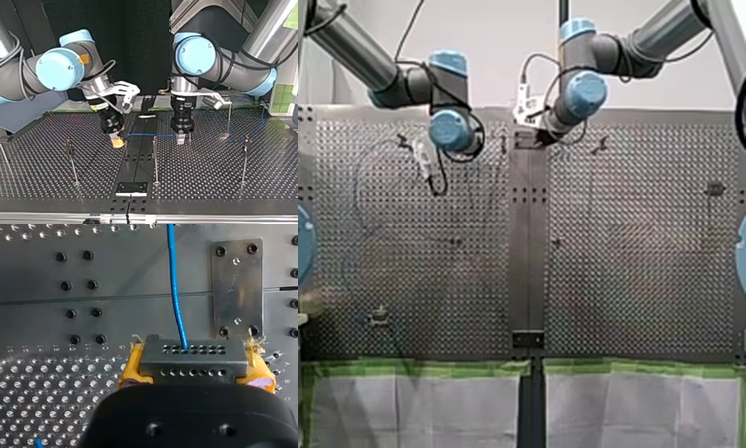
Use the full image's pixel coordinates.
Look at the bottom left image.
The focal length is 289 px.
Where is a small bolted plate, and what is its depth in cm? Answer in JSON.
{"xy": [237, 285], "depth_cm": 29.8}
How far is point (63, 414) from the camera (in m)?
0.366
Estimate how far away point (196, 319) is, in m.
0.316
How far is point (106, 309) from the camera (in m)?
0.327
